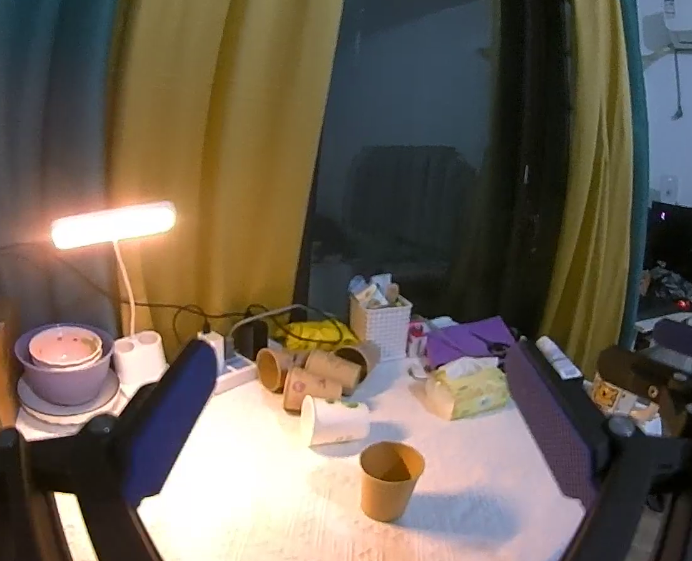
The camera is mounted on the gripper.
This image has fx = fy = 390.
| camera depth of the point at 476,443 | 509 millimeters |
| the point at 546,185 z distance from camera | 1135 millimeters |
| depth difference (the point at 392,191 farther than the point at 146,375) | 470 millimeters |
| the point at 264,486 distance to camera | 409 millimeters |
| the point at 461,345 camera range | 759 millimeters |
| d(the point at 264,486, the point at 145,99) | 536 millimeters |
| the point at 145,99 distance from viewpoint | 445 millimeters |
